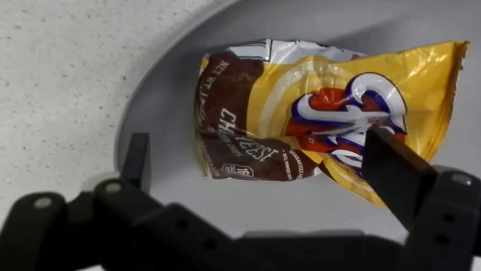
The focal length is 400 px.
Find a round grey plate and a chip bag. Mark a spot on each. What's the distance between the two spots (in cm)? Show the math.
Round grey plate: at (381, 4), depth ≈ 19.5 cm
Chip bag: at (293, 96), depth ≈ 18.6 cm
Offset in the image plane ≈ 6.4 cm
Depth offset = 19.5 − 18.6 = 0.9 cm
Straight-line distance = √(offset in the image plane² + depth offset²) = √(6.4² + 0.9²) = 6.5 cm
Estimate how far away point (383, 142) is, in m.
0.146
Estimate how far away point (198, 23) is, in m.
0.199
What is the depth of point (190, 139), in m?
0.252
